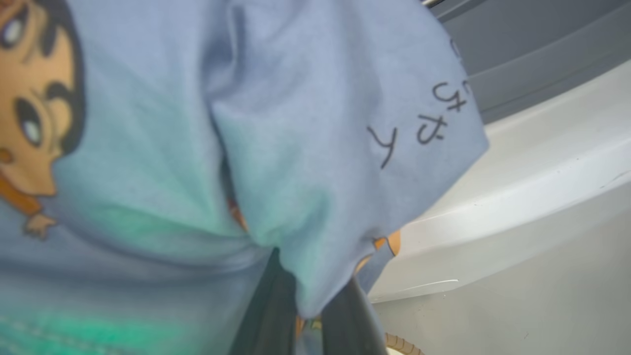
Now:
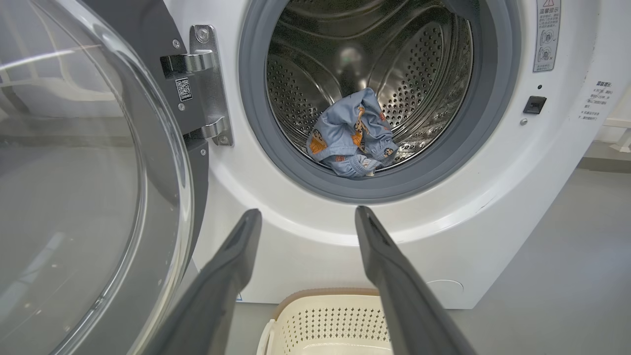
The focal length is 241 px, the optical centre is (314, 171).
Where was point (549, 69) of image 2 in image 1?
out of view
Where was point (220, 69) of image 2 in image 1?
out of view
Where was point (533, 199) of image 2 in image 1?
out of view
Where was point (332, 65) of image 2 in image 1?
out of view
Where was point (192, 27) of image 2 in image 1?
out of view
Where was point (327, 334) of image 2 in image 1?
out of view
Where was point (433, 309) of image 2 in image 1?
on the gripper
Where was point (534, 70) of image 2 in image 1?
out of view
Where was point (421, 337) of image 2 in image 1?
on the gripper
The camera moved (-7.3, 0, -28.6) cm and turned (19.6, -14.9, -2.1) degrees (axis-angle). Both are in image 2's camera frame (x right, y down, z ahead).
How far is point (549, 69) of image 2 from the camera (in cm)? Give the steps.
In image 1: out of view, so can't triangulate
Estimated depth ≈ 24.6 cm
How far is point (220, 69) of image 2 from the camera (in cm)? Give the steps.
In image 1: out of view, so can't triangulate
Estimated depth ≈ 24.5 cm
